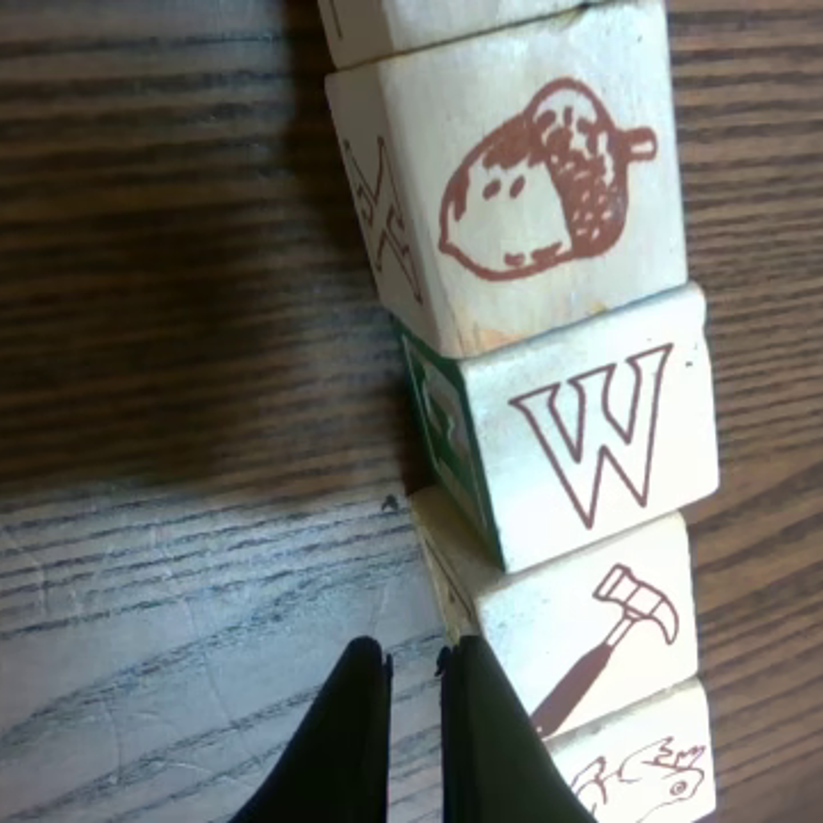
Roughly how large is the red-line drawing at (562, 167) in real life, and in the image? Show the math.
Physical span ~ 2.0 cm
Opposite edges: (486, 278), (605, 105)
Span in pixels = sqrt((605 - 486)**2 + (278 - 105)**2) = 210 px
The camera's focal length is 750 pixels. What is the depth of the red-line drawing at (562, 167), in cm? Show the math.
Distance = focal length * physical span / span in pixels = 750 * 2.0 / 210 = 7.1 cm
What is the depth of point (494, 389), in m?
0.080
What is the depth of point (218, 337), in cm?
10.0
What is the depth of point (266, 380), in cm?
10.4
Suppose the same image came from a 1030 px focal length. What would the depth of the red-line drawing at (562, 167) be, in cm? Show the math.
Distance = focal length * physical span / span in pixels = 1030 * 2.0 / 210 = 9.8 cm
